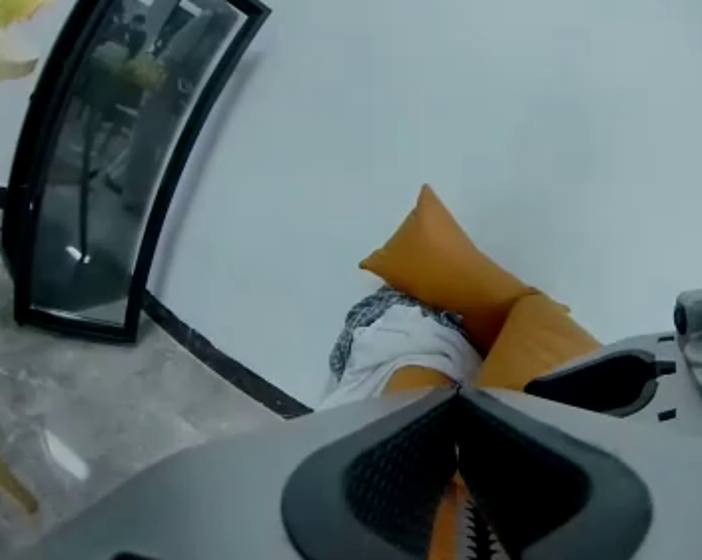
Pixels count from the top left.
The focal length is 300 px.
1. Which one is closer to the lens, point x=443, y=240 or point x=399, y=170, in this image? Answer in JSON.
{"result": "point x=443, y=240"}
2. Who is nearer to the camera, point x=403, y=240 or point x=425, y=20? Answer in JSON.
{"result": "point x=403, y=240"}
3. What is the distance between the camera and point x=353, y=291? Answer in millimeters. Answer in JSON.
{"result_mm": 799}
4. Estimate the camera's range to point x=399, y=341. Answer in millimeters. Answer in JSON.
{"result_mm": 457}
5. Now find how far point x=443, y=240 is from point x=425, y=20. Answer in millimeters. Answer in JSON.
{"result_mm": 649}
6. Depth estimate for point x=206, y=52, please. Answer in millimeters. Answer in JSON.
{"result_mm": 663}
